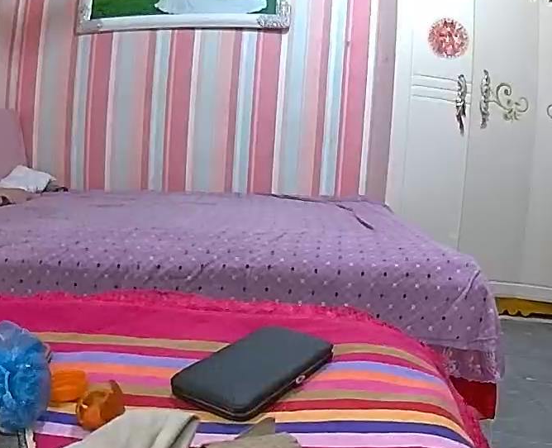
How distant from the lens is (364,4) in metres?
2.96

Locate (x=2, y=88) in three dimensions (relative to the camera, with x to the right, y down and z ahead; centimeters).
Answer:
(-175.9, -97.5, 293.0)

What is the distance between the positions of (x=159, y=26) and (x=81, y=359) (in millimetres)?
2939

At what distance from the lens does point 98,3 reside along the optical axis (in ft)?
9.70

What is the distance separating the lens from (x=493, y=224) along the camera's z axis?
2494 millimetres

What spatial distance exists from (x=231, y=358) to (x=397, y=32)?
7.674 ft

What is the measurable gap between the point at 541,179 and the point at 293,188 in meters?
1.45

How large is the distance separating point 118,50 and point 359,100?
1522mm

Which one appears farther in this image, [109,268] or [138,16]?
[138,16]

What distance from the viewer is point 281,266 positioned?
1.13 m

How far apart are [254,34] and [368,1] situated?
0.73 m

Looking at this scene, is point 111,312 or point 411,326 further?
point 411,326

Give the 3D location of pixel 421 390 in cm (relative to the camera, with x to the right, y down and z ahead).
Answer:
(13.1, 14.6, 42.6)

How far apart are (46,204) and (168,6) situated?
1576 mm

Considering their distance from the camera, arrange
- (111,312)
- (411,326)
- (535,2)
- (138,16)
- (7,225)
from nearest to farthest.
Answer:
(111,312), (411,326), (7,225), (535,2), (138,16)

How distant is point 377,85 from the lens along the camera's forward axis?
3027mm

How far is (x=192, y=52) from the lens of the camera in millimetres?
3017

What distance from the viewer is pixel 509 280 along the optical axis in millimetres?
2524

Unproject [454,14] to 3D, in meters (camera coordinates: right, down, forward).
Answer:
(0.889, -1.126, 2.381)

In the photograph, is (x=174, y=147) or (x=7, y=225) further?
(x=174, y=147)

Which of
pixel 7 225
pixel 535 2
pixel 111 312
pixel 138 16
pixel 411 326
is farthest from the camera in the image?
pixel 138 16

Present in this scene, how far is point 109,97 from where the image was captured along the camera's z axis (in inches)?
120.27

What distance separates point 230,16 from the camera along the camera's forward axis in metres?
2.97
